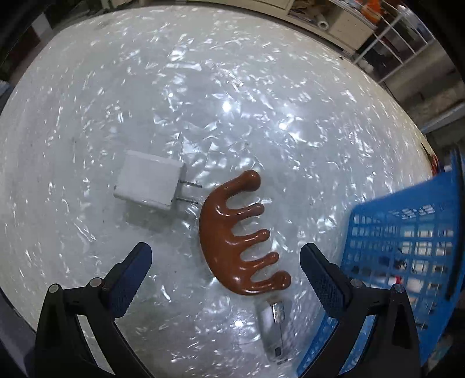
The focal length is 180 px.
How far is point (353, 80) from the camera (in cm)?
20.1
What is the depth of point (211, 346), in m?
0.127
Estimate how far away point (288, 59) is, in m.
0.183
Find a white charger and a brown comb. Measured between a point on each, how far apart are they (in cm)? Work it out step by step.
White charger: at (148, 184), depth ≈ 11.6 cm
Brown comb: at (216, 237), depth ≈ 12.9 cm
Difference in the image plane ≈ 6.1 cm
Depth difference = 12.9 - 11.6 = 1.3 cm
Straight-line distance = √(difference in the image plane² + depth difference²) = √(6.1² + 1.3²) = 6.2 cm
